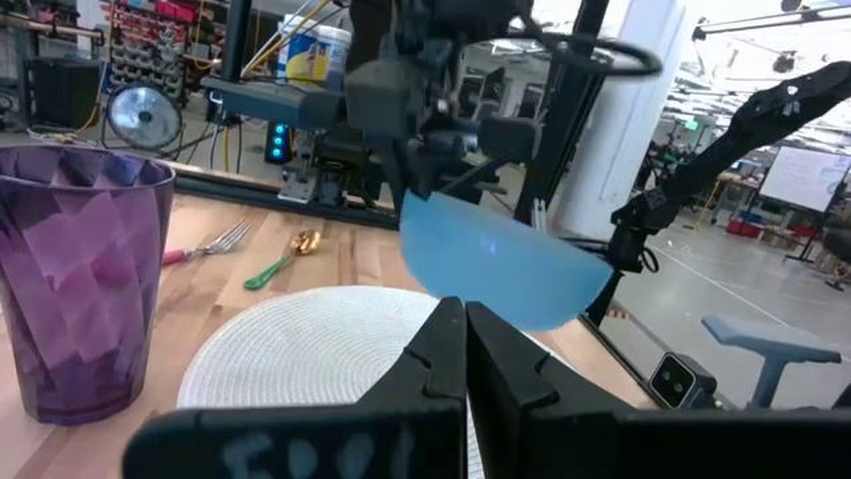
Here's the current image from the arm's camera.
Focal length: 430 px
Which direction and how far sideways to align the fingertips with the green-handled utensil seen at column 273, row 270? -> left by 156 mm
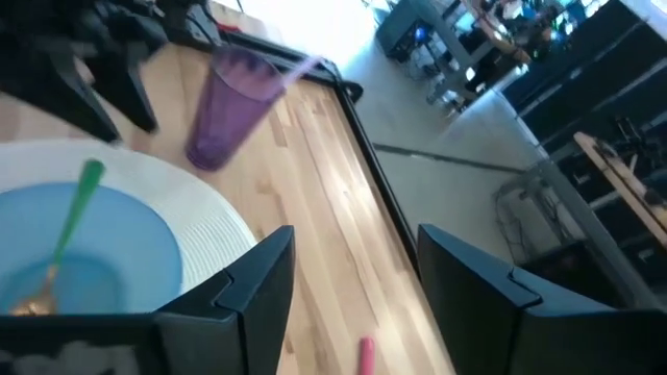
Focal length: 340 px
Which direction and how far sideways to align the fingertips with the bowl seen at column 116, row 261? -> left by 230 mm
